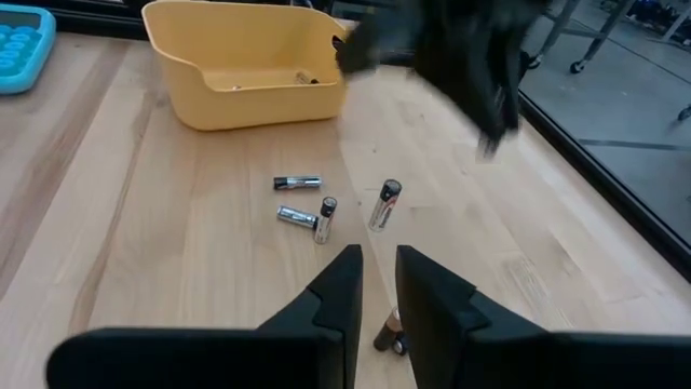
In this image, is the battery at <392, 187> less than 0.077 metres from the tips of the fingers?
No
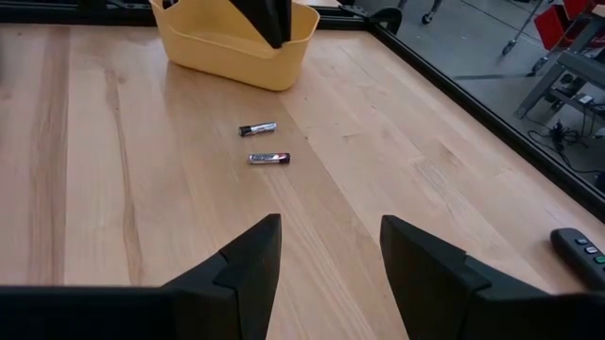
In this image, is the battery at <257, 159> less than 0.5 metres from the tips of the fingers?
Yes
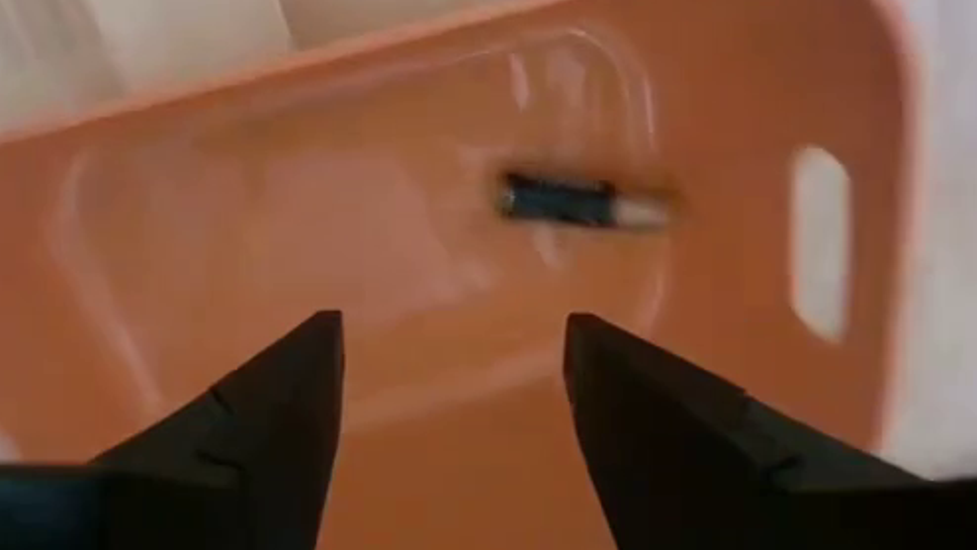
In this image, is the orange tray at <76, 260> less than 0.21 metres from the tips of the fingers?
Yes
